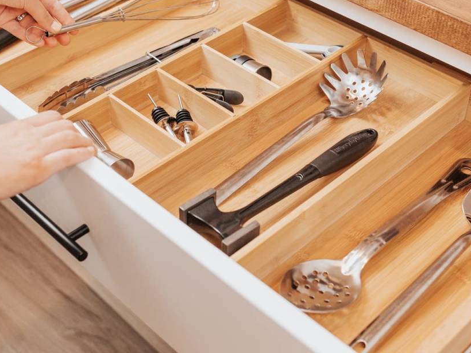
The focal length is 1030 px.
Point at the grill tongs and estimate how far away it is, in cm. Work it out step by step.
Position in the image: (116, 76)
Endpoints: (40, 111), (216, 28)
Span in pixels = √((216 − 40)² + (111 − 28)²) = 195 px
Actual span ≈ 25.3 cm
Depth = focal length × actual span ÷ span in pixels = 1030 × 25.3 ÷ 195 = 133.6 cm
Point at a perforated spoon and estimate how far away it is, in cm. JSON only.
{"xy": [348, 270], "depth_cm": 110.3}
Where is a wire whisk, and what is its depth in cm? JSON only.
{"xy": [156, 4], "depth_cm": 148.1}
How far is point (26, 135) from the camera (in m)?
1.101
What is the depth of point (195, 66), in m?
1.367
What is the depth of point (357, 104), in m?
1.294
